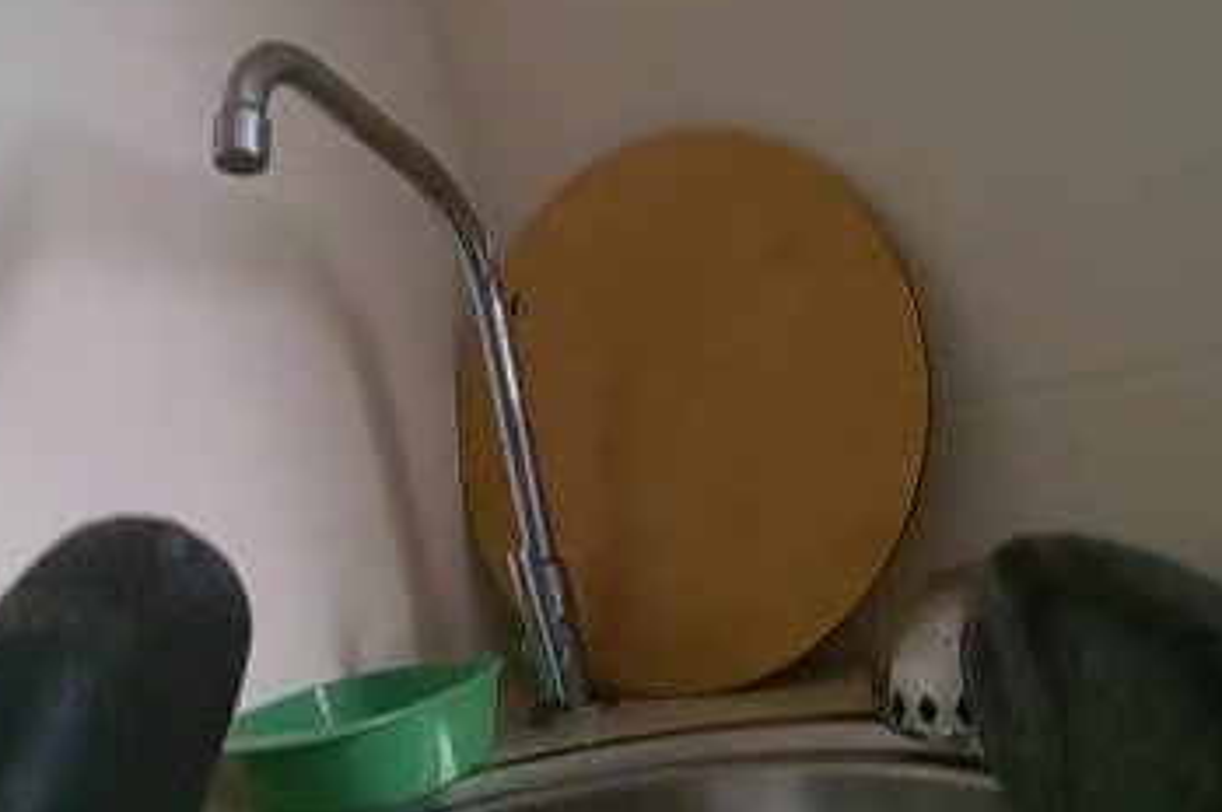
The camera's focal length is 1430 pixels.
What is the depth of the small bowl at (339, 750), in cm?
62.2
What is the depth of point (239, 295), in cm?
72.2
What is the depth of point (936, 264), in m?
0.64
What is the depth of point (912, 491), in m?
0.63
